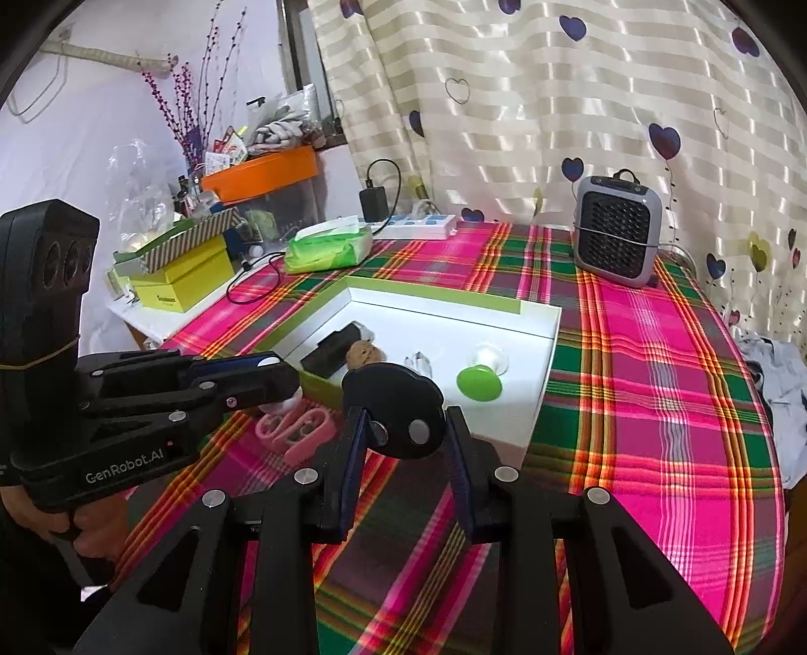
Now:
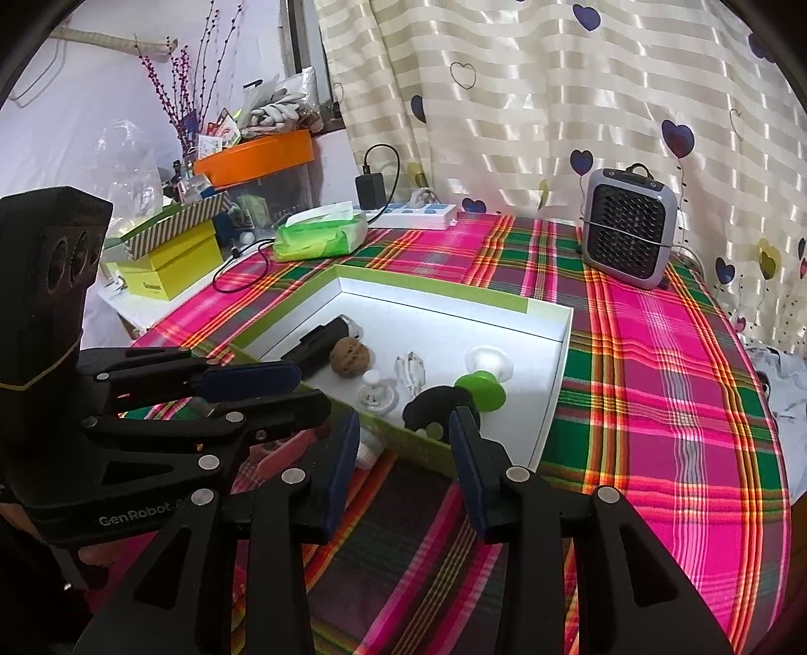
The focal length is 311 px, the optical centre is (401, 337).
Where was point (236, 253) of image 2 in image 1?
[247, 266]
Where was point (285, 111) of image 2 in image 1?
[290, 128]
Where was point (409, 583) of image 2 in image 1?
[422, 550]
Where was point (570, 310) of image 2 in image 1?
[559, 310]
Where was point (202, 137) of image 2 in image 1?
[209, 154]
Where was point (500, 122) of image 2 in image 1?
[494, 133]
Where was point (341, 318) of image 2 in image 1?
[353, 324]
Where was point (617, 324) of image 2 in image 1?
[606, 321]
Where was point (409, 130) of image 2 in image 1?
[409, 144]
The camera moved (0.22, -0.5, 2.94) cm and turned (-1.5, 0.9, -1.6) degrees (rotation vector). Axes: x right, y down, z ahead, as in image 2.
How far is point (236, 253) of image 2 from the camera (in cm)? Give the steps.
In image 1: (247, 266)
Lens distortion: too large to triangulate
Estimated depth ≈ 52.6 cm
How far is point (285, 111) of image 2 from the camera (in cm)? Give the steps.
In image 1: (290, 128)
Lens distortion: too large to triangulate
Estimated depth ≈ 45.7 cm
